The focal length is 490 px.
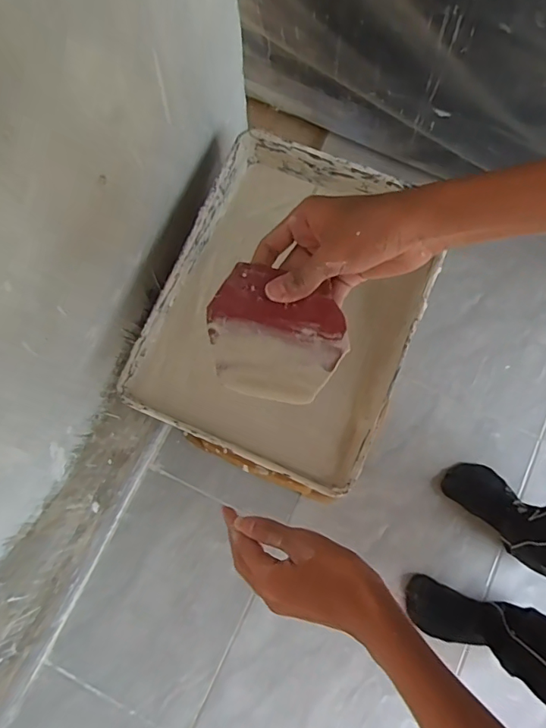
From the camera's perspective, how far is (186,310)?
1.841 feet

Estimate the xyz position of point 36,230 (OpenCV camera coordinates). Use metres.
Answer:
(-0.185, -0.104, 0.382)

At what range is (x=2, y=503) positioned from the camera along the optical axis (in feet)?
1.729

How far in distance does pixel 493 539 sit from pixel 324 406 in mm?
626

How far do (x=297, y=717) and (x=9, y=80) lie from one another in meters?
1.022

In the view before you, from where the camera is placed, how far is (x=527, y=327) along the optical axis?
1.061 m

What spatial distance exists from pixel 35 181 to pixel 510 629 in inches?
36.86

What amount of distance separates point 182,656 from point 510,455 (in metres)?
0.750

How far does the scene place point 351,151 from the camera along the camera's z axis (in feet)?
3.846

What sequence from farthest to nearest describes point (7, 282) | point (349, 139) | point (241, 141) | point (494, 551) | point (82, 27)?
point (349, 139) → point (494, 551) → point (241, 141) → point (7, 282) → point (82, 27)

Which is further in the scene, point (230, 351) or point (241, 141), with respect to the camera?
point (241, 141)

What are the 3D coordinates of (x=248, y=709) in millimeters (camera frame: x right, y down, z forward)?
(-44, 615, 872)

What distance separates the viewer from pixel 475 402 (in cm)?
101.0

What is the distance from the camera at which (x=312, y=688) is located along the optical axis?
902mm

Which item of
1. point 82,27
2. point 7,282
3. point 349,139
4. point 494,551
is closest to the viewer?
point 82,27

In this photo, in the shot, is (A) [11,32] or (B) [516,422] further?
(B) [516,422]

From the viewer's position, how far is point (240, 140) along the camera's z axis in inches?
22.84

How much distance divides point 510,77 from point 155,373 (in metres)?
0.684

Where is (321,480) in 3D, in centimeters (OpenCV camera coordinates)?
(5.1, 12.1, 50.9)

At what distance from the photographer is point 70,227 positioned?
0.421m

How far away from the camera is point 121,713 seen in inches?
34.85

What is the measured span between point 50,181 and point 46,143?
27 millimetres

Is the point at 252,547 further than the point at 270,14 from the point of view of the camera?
No
